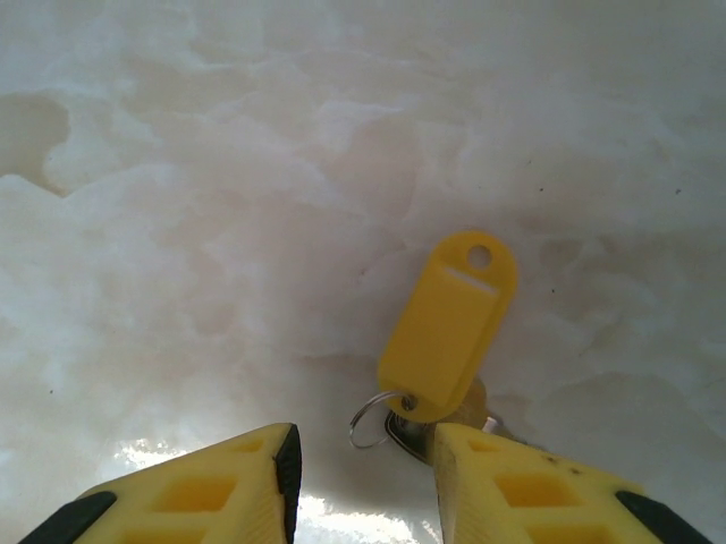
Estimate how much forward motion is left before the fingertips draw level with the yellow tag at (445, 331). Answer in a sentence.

The yellow tag at (445, 331) lies ahead of the gripper tips, along the gripper axis, by 20 millimeters.

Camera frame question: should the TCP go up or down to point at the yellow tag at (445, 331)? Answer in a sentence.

In image space, the end effector points at the yellow tag at (445, 331) after moving up.

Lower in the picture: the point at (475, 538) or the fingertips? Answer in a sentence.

In the picture, the point at (475, 538) appears lower than the fingertips.

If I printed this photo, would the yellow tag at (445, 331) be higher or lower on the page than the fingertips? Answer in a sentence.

The yellow tag at (445, 331) is higher in the photo.

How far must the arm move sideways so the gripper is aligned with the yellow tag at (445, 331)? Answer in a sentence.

In the left-right direction, the yellow tag at (445, 331) is displaced from the claw by 19 millimeters right.

